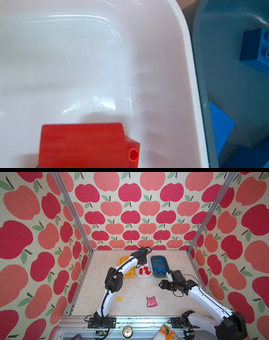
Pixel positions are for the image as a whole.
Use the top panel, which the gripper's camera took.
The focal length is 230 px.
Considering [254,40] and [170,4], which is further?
[254,40]

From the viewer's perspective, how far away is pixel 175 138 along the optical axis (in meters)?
0.18

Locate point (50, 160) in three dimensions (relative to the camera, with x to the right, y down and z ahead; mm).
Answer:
(-28, 24, 76)

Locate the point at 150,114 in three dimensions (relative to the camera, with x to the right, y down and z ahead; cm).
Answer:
(1.1, 2.3, 20.8)

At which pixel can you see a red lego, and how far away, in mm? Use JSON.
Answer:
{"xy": [81, 159], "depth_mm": 79}

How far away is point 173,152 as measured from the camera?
7.46 inches

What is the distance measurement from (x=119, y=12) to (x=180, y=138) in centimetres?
10.0

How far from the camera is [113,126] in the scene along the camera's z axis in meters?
0.09

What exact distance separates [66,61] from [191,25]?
10.0 centimetres

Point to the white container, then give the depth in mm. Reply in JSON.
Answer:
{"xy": [44, 59], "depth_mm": 178}

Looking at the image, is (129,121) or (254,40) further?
(254,40)

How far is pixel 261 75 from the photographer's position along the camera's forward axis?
27.8 centimetres

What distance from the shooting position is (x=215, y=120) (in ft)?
0.76

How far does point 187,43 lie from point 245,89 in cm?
13.3

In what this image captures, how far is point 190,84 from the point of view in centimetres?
16.3

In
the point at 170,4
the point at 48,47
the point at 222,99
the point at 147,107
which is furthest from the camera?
the point at 222,99

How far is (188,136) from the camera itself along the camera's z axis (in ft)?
0.57

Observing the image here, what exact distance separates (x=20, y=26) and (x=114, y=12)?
0.259 feet

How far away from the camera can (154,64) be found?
0.630 ft
